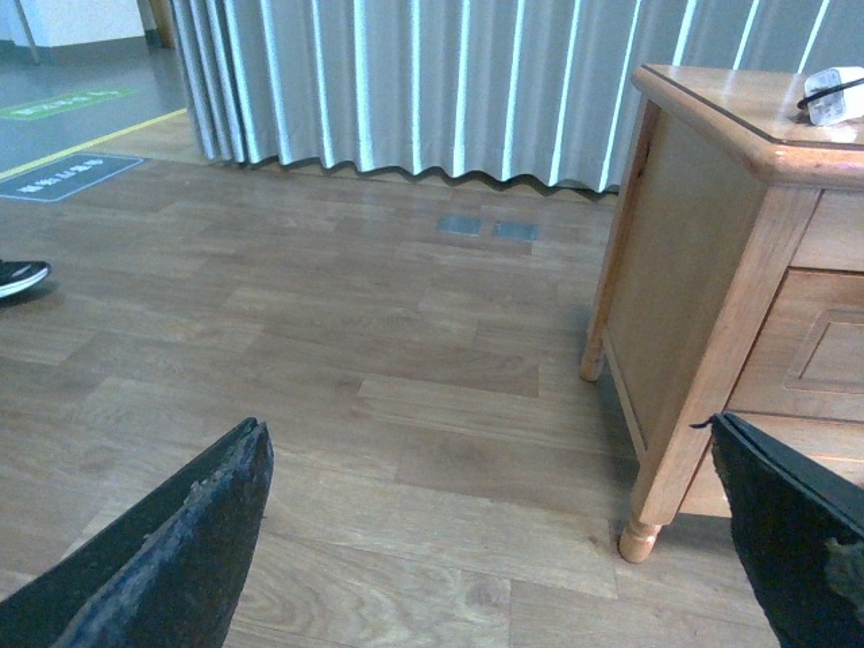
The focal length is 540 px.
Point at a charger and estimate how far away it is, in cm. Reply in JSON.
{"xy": [834, 96], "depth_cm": 39.3}
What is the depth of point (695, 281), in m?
0.515
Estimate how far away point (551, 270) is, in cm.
135.4
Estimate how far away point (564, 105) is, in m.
1.658
